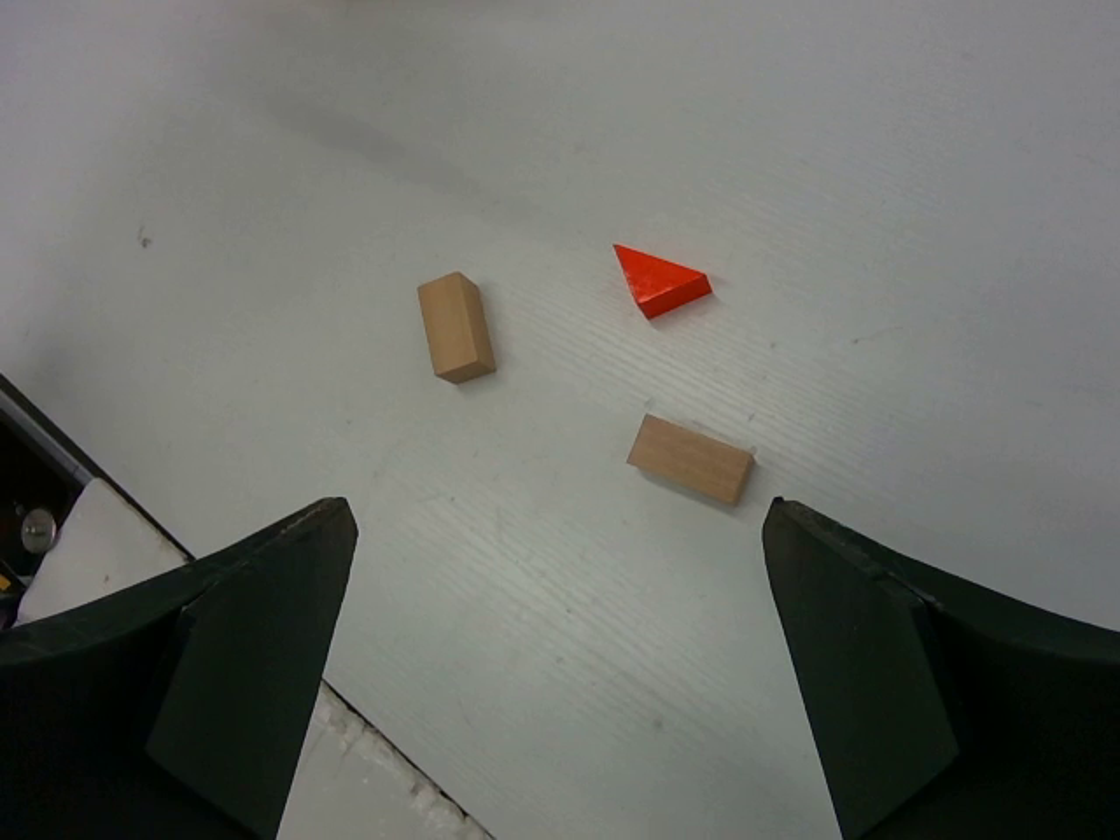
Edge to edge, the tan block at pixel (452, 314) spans 3.0 centimeters.
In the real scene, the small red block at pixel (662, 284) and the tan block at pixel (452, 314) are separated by 10.7 centimeters, point to point.
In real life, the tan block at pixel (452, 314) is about 5.4 centimeters long.
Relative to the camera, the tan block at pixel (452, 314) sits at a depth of 34.9 centimeters.
